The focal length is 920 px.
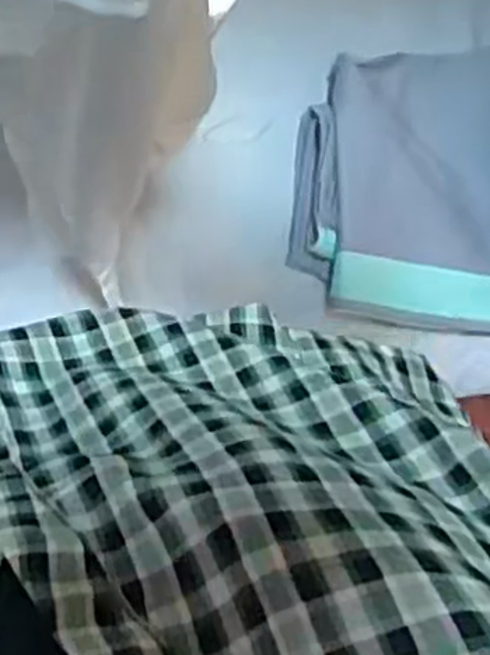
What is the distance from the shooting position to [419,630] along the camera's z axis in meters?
0.19

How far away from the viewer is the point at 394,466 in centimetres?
27.7

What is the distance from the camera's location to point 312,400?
307 millimetres

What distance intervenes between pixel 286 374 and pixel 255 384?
12 millimetres

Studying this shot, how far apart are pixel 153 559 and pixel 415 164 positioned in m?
0.69

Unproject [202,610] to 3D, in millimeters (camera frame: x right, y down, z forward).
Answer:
(-10, 69, 217)

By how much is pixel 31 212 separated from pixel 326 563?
2.108 feet

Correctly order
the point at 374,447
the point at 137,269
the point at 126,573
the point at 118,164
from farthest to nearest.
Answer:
the point at 137,269 → the point at 118,164 → the point at 374,447 → the point at 126,573

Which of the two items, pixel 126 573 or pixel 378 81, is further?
pixel 378 81

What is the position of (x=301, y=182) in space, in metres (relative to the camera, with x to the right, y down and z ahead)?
(0.053, -0.135, 0.874)

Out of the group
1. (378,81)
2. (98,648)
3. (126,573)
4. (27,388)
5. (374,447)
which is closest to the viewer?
(98,648)

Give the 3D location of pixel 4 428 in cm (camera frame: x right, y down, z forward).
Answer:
(-8.3, 3.5, 31.6)

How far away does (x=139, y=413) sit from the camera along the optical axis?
0.30 m

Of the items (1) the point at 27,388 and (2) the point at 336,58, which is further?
(2) the point at 336,58

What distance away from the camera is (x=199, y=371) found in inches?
13.28

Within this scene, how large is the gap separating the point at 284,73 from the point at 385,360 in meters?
0.54

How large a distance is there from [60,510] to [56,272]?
557 millimetres

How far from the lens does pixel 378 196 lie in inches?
33.85

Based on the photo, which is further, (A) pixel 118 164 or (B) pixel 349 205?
(B) pixel 349 205

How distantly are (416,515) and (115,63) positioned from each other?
31.4 cm

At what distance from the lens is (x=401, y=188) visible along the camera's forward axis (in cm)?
86.3

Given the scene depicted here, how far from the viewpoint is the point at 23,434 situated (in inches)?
12.43

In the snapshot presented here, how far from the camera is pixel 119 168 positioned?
0.57 m
